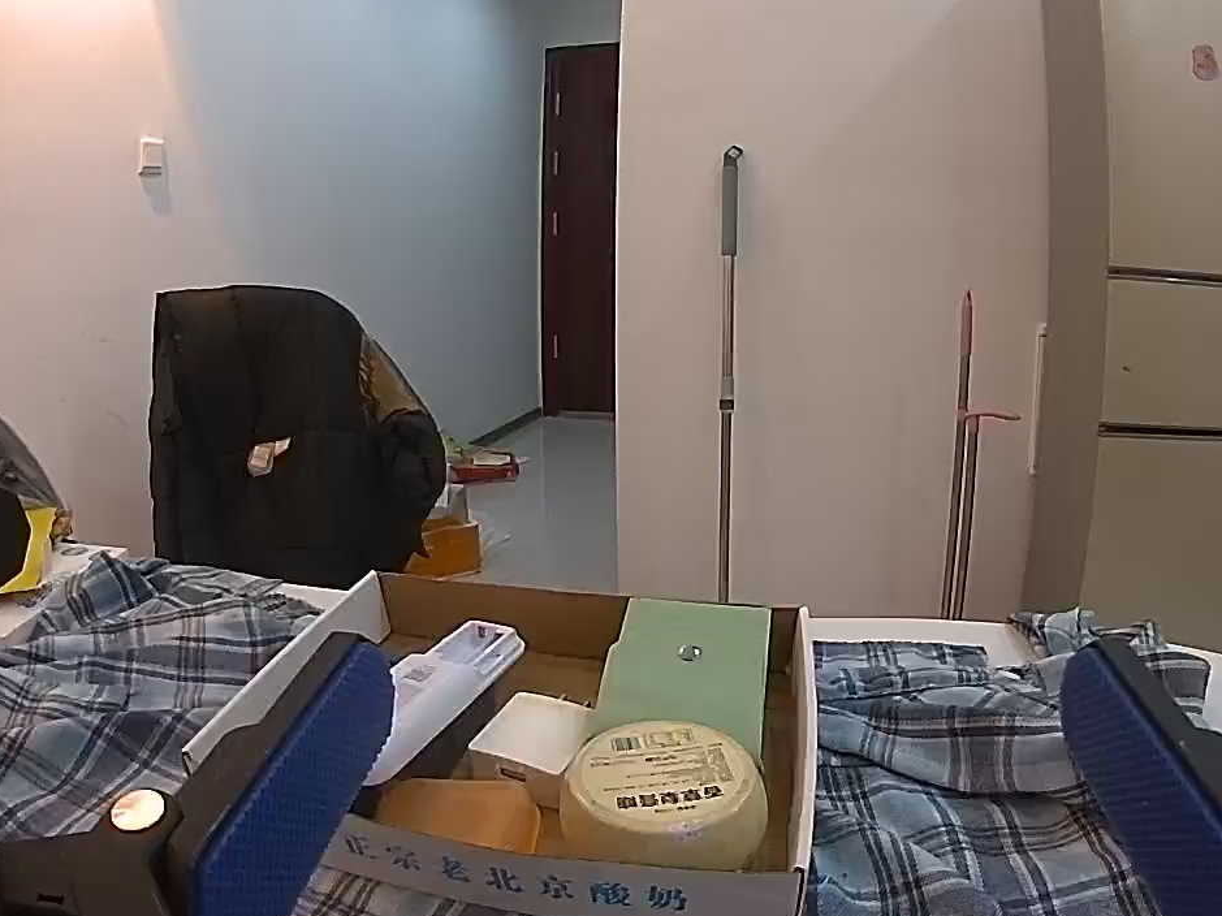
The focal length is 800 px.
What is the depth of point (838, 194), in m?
1.64
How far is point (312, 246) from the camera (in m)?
2.45
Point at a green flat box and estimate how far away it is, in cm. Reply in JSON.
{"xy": [690, 668], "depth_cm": 33.7}
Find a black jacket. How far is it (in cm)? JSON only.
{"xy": [280, 427], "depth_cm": 137.9}
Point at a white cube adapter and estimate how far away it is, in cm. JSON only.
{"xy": [527, 746], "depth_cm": 30.3}
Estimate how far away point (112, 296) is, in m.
1.58
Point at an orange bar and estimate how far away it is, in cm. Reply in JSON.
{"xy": [462, 813], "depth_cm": 25.7}
